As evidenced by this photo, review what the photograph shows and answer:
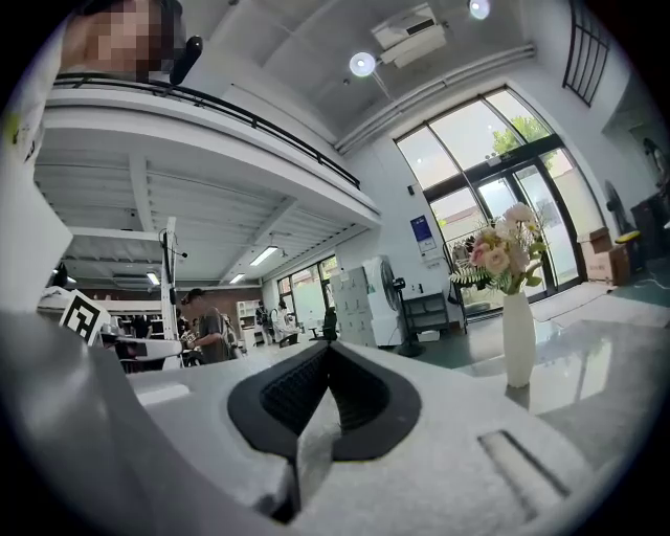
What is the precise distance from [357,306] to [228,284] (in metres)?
4.533

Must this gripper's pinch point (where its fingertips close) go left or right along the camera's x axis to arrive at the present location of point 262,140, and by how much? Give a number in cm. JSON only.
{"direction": "left", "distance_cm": 70.3}

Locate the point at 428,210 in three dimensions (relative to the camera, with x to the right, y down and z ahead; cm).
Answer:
(186.2, -102.2, 266.4)

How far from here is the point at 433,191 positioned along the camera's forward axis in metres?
2.753

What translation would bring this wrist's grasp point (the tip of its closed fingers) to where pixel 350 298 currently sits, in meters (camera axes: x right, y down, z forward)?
(0.406, 0.669, 3.153)

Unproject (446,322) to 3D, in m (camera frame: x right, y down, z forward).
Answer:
(1.906, 0.968, 2.195)

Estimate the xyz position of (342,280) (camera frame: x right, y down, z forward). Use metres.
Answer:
(0.255, 0.339, 3.416)

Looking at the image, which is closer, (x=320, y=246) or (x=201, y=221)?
(x=201, y=221)

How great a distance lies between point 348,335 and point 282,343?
159.9 centimetres

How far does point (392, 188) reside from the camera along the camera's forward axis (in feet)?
10.332

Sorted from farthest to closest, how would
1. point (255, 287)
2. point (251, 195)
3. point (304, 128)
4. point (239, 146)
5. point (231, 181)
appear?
point (255, 287), point (304, 128), point (251, 195), point (231, 181), point (239, 146)

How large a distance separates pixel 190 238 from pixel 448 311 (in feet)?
16.324

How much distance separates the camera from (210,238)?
2.733 m

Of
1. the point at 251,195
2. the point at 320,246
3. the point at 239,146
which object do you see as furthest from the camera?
the point at 320,246

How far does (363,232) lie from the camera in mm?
3594

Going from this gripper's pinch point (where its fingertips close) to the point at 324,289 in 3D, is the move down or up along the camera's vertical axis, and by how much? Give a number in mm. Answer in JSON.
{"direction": "down", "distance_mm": 703}

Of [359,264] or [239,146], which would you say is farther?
[359,264]

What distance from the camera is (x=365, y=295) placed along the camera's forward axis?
3016 millimetres

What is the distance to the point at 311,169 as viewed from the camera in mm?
1861

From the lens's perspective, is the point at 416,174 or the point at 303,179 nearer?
the point at 303,179

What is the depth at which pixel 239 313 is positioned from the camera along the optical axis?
14.944 ft

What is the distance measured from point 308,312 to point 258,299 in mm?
1856

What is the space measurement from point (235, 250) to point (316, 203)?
2.626m

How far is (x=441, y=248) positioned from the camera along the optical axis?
2.508 metres

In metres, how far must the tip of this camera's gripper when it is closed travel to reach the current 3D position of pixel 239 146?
1.863

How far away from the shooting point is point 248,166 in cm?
129.1

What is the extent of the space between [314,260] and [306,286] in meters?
0.993
